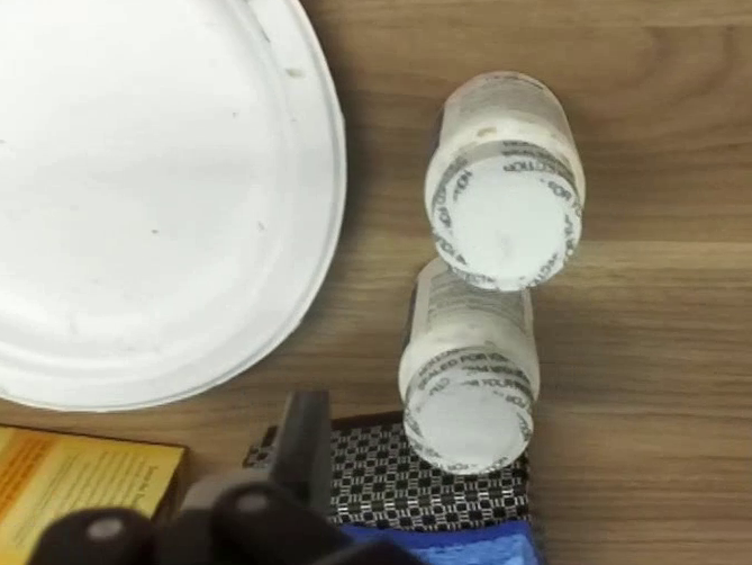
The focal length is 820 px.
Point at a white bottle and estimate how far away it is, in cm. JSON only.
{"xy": [506, 187], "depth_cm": 21.4}
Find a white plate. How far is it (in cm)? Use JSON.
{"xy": [36, 100], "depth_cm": 30.1}
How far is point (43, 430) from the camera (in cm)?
37.8
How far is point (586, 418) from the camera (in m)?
0.350
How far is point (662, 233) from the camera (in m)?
0.307
